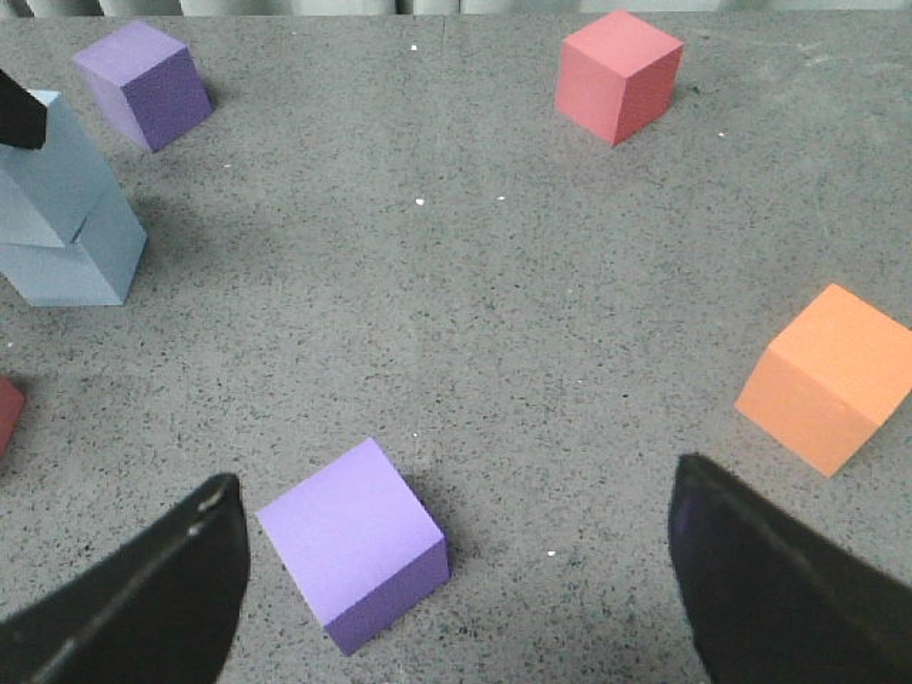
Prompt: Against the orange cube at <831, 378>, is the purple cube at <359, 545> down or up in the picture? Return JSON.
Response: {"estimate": "down"}

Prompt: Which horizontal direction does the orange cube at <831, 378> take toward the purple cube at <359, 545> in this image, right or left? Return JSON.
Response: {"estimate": "left"}

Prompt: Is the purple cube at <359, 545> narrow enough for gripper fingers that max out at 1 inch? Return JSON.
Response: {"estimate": false}

